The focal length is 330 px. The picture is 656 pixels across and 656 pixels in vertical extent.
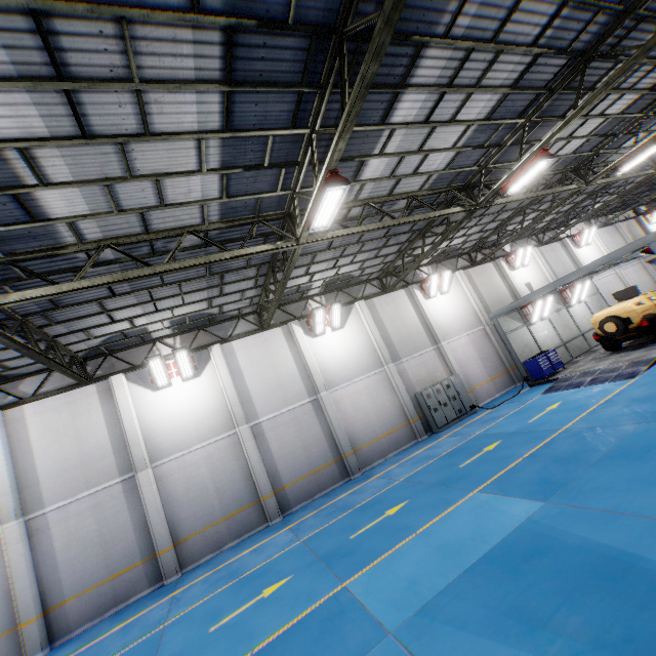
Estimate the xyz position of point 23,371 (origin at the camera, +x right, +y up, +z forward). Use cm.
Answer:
(-1160, -166, 1248)

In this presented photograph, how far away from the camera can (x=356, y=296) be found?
18.7 m

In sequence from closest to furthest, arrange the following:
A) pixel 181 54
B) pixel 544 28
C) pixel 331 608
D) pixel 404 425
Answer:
pixel 181 54 < pixel 331 608 < pixel 544 28 < pixel 404 425

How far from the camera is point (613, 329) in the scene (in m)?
15.5

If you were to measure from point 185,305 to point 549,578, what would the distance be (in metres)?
12.7

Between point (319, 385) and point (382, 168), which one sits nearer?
point (382, 168)

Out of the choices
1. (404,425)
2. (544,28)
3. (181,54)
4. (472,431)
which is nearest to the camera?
(181,54)

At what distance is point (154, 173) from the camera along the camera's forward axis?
6.73 metres

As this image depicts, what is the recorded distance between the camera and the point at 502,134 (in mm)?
10711

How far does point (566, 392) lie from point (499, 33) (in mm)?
13189

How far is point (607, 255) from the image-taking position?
1326 centimetres

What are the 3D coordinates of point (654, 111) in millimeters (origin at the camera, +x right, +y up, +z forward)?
(13701, 9098, 13766)

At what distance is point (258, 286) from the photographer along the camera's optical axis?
45.5 feet

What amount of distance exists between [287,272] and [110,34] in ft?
23.1

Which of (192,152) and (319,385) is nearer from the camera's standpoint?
(192,152)

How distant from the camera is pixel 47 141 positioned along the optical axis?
17.4 ft

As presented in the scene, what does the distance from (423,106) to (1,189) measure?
8918mm

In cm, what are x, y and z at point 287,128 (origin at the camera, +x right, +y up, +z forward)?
(-86, 426, 700)

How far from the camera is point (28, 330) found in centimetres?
944

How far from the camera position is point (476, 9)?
6.26 m

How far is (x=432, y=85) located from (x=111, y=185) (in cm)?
733

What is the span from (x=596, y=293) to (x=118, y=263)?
27.4 meters

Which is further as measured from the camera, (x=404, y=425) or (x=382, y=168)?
(x=404, y=425)
